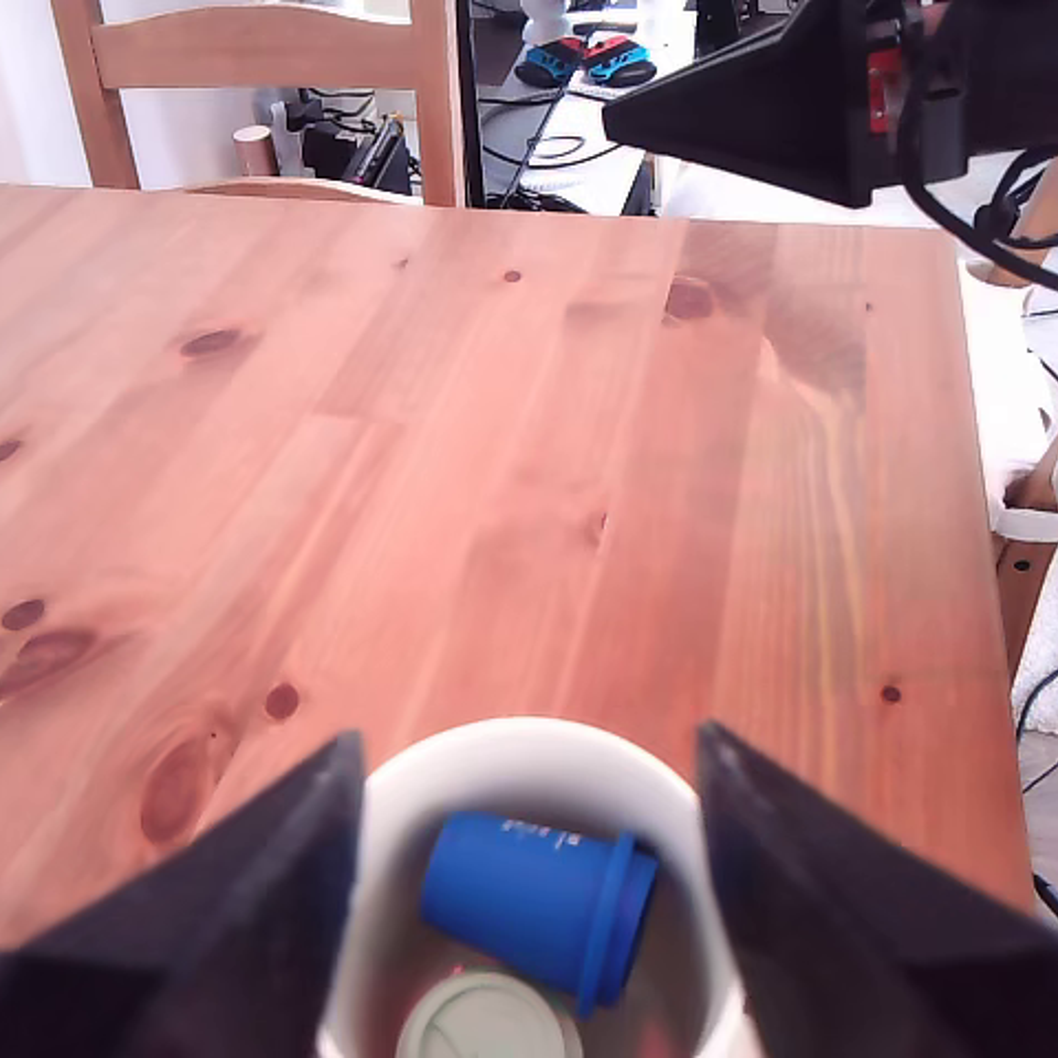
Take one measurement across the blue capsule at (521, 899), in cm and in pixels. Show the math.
Real size: about 4.4 cm
Opposite edges: (427, 871), (640, 934)
Size in pixels = sqrt((640 - 427)^2 + (934 - 871)^2) = 222 px
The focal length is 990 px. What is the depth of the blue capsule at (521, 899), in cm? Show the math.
Depth = focal length * real size / size in pixels = 990 * 4.4 / 222 = 19.6 cm
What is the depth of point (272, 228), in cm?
56.5
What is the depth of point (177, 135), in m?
1.09
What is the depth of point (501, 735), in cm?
20.9
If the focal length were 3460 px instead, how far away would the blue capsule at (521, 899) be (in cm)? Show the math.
Depth = focal length * real size / size in pixels = 3460 * 4.4 / 222 = 68.6 cm
